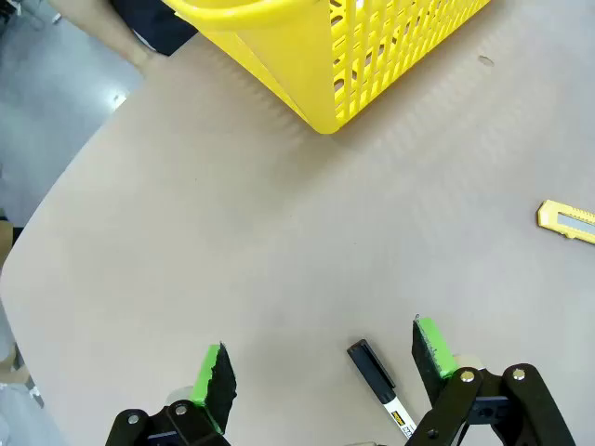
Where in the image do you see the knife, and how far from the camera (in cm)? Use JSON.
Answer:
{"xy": [567, 222], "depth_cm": 20.9}

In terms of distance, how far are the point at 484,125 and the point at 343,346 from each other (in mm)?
207

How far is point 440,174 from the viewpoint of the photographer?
23.9 cm

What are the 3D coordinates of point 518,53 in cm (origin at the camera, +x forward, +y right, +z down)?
(23.7, 20.9, -16.0)

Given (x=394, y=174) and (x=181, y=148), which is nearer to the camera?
(x=394, y=174)

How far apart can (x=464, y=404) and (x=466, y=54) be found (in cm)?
28.6

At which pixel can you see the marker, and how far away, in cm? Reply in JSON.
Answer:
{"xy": [376, 376], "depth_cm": 21.7}

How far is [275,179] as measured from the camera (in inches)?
10.39

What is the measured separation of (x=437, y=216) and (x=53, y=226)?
387mm

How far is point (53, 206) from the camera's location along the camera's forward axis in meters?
0.32

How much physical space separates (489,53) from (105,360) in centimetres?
46.4

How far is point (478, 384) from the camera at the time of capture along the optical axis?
0.267ft

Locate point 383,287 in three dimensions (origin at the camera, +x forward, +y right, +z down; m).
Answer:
(0.236, 0.064, 0.046)

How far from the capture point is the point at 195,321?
0.853 ft

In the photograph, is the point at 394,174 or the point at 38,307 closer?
the point at 394,174

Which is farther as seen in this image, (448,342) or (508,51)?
(508,51)

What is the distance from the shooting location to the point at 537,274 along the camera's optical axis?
0.694 feet

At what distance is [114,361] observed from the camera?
271 millimetres

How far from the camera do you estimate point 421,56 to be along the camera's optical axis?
0.24m
